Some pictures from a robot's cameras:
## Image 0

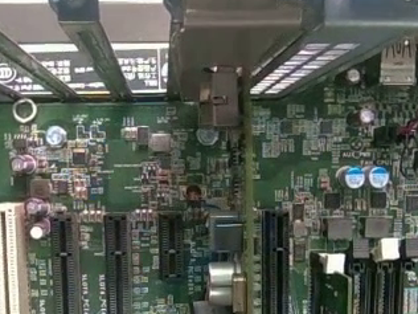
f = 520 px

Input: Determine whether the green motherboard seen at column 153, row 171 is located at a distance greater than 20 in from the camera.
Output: No.
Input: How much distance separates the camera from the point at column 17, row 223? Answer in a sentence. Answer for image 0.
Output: The depth of the point at column 17, row 223 is 7.5 in.
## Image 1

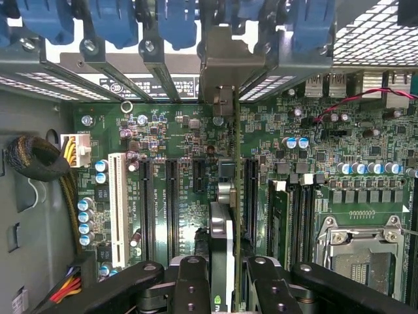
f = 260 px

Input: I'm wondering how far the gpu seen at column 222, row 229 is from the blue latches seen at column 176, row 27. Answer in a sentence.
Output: distance from the blue latches seen at column 176, row 27 to the gpu seen at column 222, row 229 is roughly 3.6 in
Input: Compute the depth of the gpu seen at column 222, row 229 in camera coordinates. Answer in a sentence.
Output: Relative to the camera, the gpu seen at column 222, row 229 sits at a depth of 5.1 in.
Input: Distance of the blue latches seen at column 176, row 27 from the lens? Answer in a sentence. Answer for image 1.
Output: Seen from the camera, the blue latches seen at column 176, row 27 lie at a depth of 3.1 in.
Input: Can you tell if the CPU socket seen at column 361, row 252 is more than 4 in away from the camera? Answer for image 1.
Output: Yes.
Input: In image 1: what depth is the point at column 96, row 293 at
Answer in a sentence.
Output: The distance between the camera and the point at column 96, row 293 comes out to 3.2 in.
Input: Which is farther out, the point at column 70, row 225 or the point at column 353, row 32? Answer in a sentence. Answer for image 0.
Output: Between the point at column 70, row 225 and the point at column 353, row 32, the object deeper in the scene is the point at column 70, row 225.
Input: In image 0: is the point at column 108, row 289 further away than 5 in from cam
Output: Yes.
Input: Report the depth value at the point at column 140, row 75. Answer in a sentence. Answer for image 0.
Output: The point at column 140, row 75 is at a depth of 8.1 in.
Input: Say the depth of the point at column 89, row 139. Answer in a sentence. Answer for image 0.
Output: The camera sees the point at column 89, row 139 at a depth of 8.0 in.
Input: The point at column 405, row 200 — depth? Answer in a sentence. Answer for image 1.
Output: Measured from the camera, the point at column 405, row 200 is 8.4 in away.
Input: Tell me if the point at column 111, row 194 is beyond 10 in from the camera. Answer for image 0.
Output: No.
